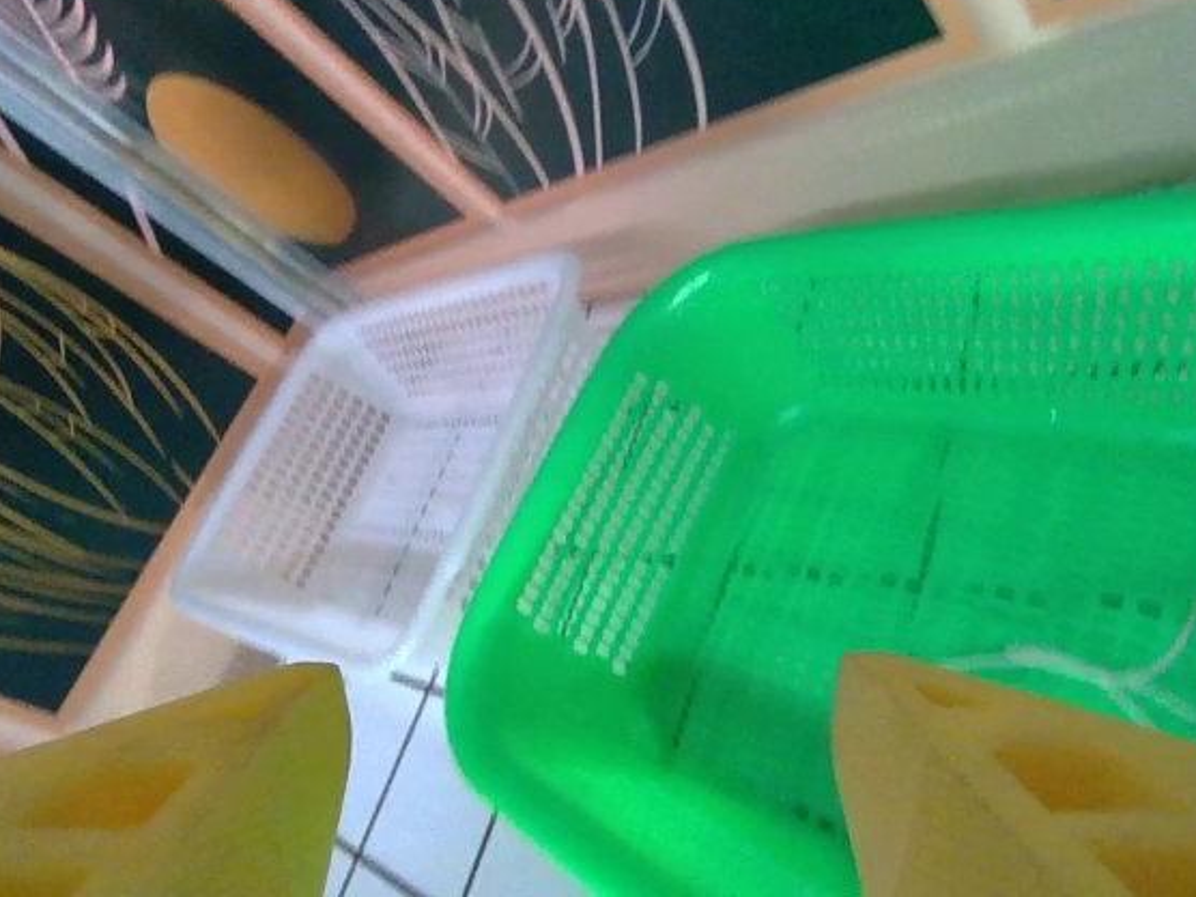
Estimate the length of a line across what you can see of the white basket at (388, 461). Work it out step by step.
Actual span ≈ 26.3 cm
Edge pixels: (283, 655), (489, 272)
Span in pixels = √((489 − 283)² + (655 − 272)²) = 435 px
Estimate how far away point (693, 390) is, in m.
0.427
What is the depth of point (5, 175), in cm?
64.4
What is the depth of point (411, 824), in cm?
47.7
